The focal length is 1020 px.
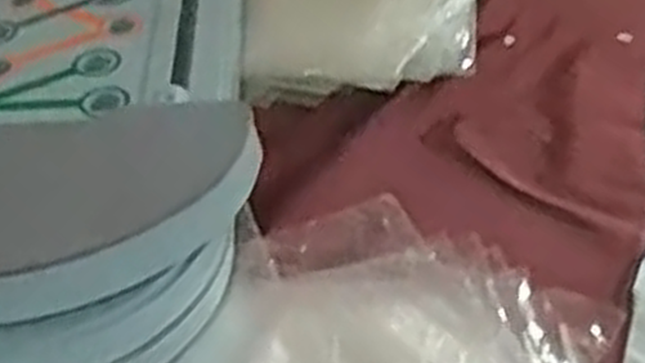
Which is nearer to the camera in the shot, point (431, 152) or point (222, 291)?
point (222, 291)

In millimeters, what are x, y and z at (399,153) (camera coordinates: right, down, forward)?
(60, -22, 796)

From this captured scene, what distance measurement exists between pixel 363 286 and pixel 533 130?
0.773 feet

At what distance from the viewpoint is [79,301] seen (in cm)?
57.3

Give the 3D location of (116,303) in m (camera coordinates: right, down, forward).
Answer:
(-0.119, 0.071, 0.584)

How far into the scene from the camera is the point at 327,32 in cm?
83.9

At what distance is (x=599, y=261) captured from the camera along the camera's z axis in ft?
2.344

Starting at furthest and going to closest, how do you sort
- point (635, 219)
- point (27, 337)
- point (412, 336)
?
point (635, 219)
point (412, 336)
point (27, 337)

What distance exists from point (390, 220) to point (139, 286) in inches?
8.04

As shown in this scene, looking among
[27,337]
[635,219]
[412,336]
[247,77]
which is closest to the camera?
[27,337]

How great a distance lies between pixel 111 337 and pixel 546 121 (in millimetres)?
414

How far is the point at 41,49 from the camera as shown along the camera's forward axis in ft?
2.608

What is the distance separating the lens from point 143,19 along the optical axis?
2.695ft

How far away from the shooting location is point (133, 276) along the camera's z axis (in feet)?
1.920

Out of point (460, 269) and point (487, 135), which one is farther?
point (487, 135)

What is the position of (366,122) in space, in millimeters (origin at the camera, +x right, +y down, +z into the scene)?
(35, -47, 817)

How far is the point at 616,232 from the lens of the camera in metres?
0.739

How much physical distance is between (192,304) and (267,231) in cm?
12.2

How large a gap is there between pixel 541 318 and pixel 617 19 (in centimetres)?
41.4

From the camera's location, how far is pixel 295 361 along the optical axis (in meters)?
0.625

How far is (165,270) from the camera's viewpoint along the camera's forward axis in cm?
59.8

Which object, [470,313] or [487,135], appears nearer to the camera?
[470,313]

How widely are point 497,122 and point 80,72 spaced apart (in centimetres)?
33.4
